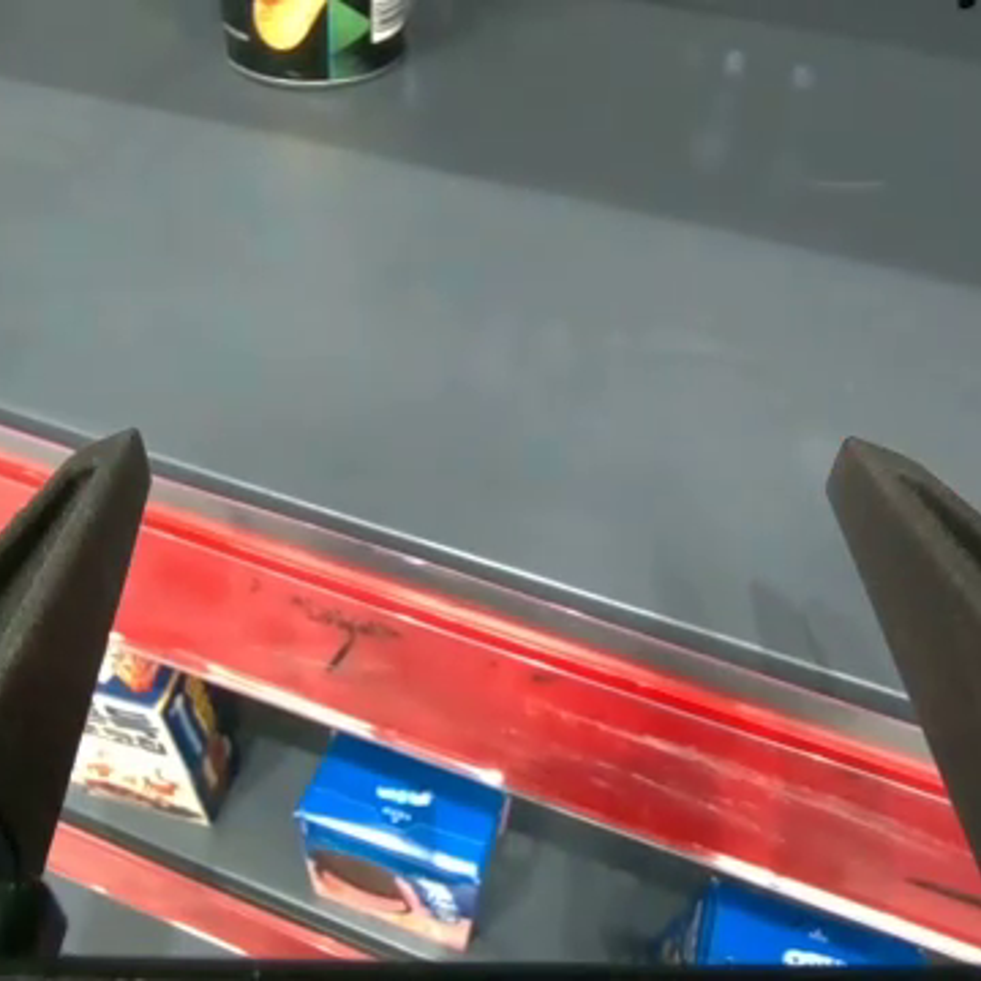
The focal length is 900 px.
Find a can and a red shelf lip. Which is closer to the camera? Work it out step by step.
Can: at (306, 42), depth ≈ 29.2 cm
Red shelf lip: at (728, 780), depth ≈ 16.8 cm
Depths: 16.8 < 29.2
Answer: red shelf lip
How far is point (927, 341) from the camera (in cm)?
22.0
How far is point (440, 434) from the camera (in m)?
0.198
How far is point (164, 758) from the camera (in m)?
0.457
